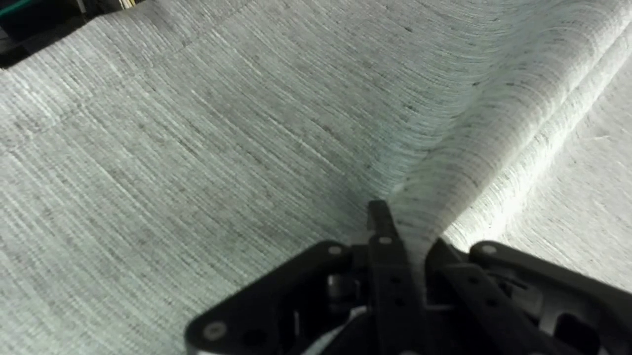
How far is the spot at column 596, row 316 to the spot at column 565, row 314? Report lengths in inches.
0.3 inches
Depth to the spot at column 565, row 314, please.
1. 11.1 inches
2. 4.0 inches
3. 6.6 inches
2. 4.0 inches
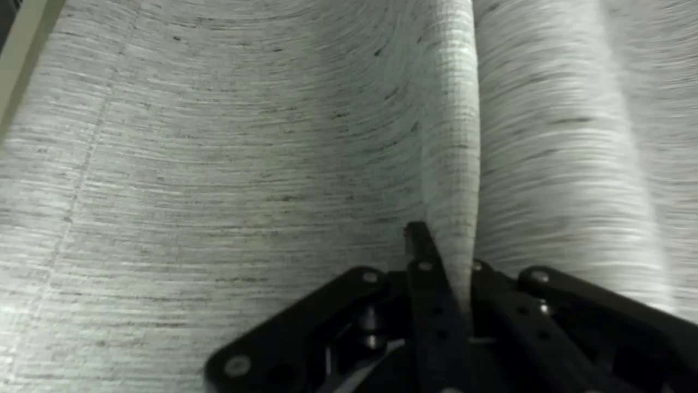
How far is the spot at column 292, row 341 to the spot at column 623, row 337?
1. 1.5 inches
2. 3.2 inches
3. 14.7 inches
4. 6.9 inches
2. 3.2 inches
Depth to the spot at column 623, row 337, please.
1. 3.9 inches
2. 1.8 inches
1. 3.9 inches
